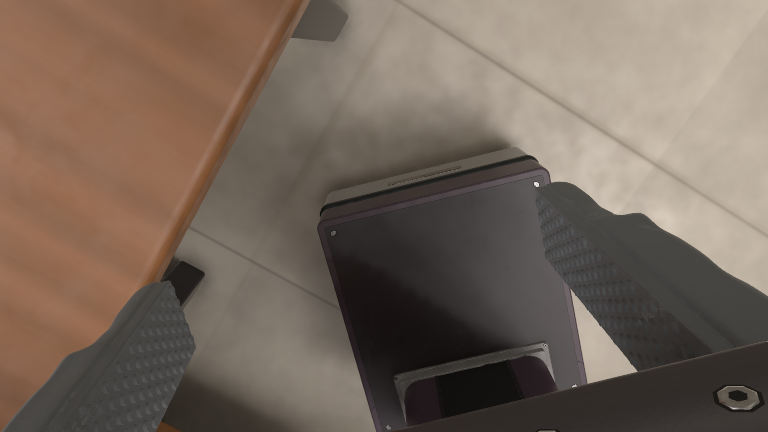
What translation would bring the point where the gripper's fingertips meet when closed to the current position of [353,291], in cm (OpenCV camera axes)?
(-4.5, 11.2, 85.6)

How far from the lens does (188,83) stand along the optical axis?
1.318ft

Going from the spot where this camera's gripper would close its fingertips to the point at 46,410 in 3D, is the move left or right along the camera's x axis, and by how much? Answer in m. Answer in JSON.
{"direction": "left", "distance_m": 0.060}

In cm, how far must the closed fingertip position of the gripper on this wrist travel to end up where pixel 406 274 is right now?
85.3

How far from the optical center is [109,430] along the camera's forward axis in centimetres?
13.1

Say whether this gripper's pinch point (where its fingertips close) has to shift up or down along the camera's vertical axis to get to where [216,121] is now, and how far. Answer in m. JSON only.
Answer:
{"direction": "up", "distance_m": 0.079}

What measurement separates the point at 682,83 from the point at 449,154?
1.544ft

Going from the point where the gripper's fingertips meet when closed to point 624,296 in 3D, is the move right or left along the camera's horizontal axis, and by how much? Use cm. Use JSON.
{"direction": "right", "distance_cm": 5.6}

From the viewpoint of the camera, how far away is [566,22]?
1157 millimetres

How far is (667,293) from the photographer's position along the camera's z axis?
0.108 metres

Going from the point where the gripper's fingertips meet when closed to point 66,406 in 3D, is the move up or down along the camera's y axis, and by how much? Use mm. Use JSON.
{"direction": "down", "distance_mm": 22}

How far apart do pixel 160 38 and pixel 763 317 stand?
0.385 meters

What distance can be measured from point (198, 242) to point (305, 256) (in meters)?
0.223

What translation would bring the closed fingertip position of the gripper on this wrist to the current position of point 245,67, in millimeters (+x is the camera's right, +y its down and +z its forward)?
(-83, -113, 214)

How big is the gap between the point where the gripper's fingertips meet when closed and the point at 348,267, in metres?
0.849

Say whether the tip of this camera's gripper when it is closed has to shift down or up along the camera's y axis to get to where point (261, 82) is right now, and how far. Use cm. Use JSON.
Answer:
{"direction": "up", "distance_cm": 10.8}

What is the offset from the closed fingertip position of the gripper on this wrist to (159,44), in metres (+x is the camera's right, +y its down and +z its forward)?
(-0.138, -0.127, 0.210)

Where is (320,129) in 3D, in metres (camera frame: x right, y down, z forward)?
(-0.126, -0.171, 1.209)

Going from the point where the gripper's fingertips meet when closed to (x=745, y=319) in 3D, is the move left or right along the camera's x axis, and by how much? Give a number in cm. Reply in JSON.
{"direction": "right", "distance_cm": 6.3}

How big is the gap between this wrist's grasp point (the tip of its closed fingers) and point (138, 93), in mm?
285
